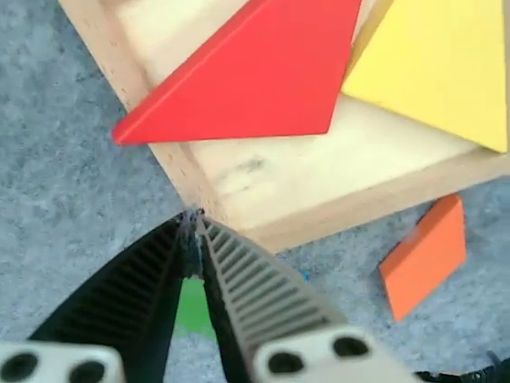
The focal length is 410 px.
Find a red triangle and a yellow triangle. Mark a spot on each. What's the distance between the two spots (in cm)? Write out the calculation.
Red triangle: at (271, 70), depth ≈ 12.1 cm
Yellow triangle: at (446, 43), depth ≈ 12.1 cm
Offset across the image ≈ 5.1 cm
Depth offset = 12.1 - 12.1 = 0.0 cm
Total distance = sqrt(offset across the image^2 + depth offset^2) = sqrt(5.1^2 + 0.0^2) = 5.1 cm
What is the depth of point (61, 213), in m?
0.160
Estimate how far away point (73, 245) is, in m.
0.170
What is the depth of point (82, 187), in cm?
15.4
